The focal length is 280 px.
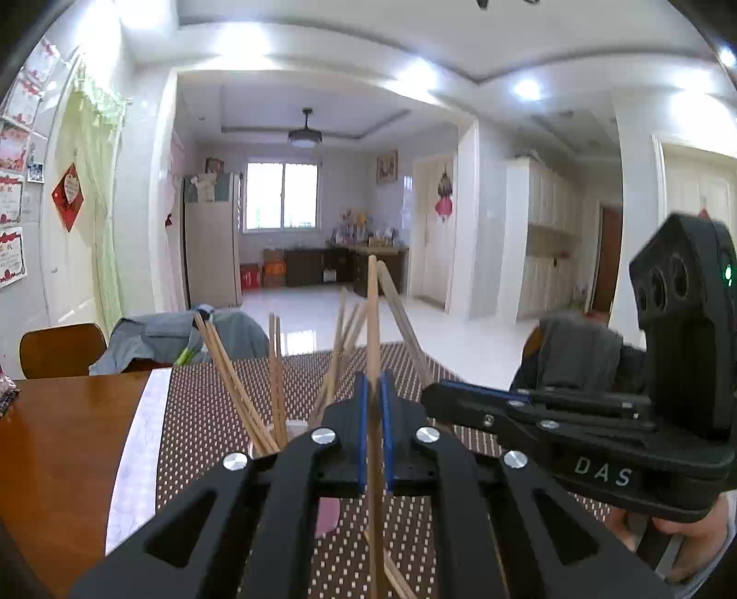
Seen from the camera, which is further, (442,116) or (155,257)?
(442,116)

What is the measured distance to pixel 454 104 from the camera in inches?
90.07

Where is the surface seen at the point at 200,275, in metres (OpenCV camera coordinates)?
(-2.087, -0.412, 3.013)

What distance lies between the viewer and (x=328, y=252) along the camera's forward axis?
4.46 m

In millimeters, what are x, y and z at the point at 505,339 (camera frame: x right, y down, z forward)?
(1361, 309, 2649)

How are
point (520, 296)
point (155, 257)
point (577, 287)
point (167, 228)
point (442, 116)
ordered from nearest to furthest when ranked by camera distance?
point (155, 257)
point (167, 228)
point (442, 116)
point (520, 296)
point (577, 287)

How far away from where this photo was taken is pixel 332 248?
447.1 cm

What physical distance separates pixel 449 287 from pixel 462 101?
7.056 feet

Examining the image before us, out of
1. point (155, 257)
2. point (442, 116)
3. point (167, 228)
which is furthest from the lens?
point (442, 116)

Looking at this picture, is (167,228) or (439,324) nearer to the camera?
(167,228)

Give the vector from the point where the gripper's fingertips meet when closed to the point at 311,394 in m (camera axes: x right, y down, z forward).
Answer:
(-0.103, 0.114, 0.342)

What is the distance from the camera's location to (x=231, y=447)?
335mm

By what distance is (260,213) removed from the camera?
403.8cm

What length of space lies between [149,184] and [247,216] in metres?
2.61

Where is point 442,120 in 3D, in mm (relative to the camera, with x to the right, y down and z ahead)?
(859, -2261, 2796)

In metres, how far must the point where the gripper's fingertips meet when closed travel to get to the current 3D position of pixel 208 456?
0.33

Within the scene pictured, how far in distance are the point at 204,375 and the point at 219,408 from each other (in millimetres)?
130

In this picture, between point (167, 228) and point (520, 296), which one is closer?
point (167, 228)

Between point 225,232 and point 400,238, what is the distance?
2386mm

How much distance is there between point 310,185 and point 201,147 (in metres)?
1.90

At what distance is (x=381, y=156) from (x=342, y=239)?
1.53 meters

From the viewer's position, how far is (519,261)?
9.639ft

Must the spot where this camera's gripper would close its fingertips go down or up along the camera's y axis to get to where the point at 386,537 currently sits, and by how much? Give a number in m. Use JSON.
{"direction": "down", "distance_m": 0.203}

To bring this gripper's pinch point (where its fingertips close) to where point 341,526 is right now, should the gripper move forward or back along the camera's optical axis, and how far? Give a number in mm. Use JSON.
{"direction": "forward", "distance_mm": 107}

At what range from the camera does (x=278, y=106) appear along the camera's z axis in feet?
8.43

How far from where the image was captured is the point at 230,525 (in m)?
0.04

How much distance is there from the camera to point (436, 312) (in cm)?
344.1
